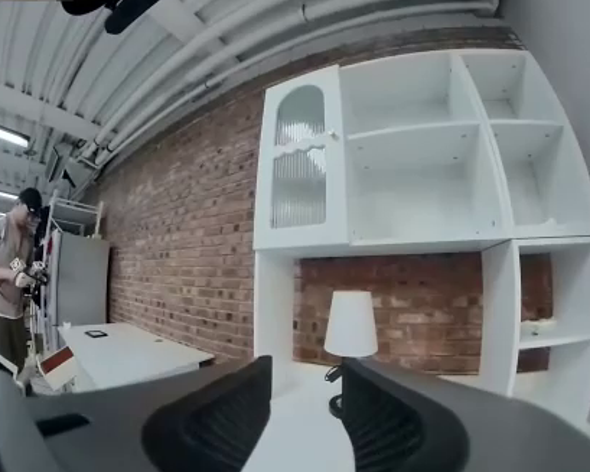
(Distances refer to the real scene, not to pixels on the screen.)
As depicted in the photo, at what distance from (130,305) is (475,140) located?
2.471 metres

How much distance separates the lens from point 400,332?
28.45 inches

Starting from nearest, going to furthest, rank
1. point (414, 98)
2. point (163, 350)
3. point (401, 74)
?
point (401, 74) < point (414, 98) < point (163, 350)

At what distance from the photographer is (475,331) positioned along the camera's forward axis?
23.59 inches

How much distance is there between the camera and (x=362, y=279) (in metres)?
0.826

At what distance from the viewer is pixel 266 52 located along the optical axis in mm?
1173

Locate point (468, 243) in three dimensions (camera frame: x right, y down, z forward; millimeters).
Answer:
(450, 13, 475)

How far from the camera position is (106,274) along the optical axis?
187.3cm

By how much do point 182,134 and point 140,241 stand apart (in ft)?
3.235

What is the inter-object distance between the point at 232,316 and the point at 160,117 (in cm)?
180.8

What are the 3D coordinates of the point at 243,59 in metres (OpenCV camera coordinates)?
(-0.374, -1.244, 1.308)

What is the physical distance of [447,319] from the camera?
654 millimetres

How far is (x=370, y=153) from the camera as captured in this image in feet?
2.248

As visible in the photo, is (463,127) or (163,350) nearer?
(463,127)

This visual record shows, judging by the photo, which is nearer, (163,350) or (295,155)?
(295,155)

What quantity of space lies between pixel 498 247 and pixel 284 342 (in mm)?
776

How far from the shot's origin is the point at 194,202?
140.4 centimetres

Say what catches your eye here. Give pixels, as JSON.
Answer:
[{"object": "person", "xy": [12, 273]}]
